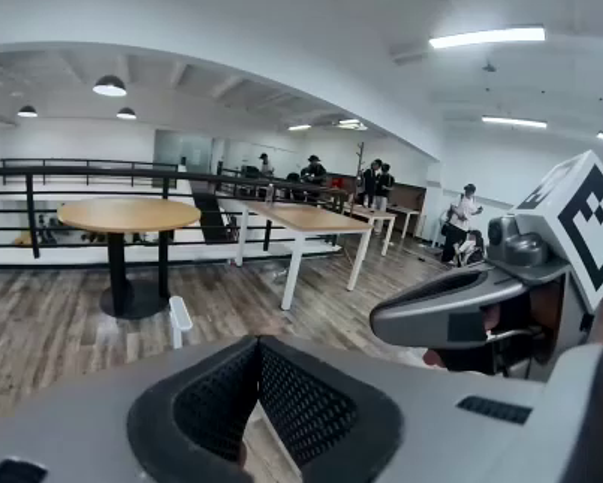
**Question:** Less than 1 m between the lens and pixel (262, 32)? (Y/N)
**Answer:** N

**Question:** Range to pixel (332, 100)?
**Answer:** About 2.66 m

**Question:** How far is pixel (311, 311) from where the picture was taken?
**Answer:** About 1.95 m

**Question:** Depth estimate for pixel (451, 343), please.
**Answer:** About 0.13 m

**Question:** How far into the scene is pixel (120, 162), counting from the camera?
**Answer:** About 4.84 m

**Question:** distance camera pixel (77, 364)
**Answer:** About 0.79 m

